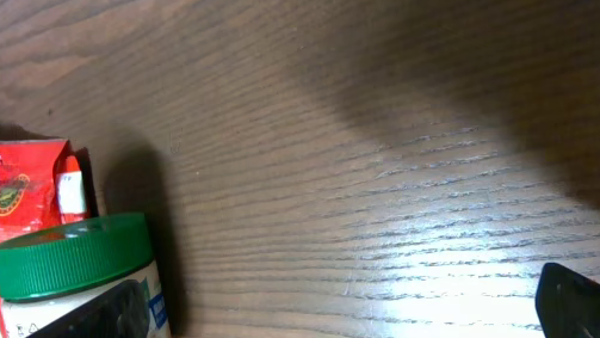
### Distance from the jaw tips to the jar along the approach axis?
Roughly 6.1 cm ahead of the tips.

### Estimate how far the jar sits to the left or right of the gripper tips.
About 11.7 cm left.

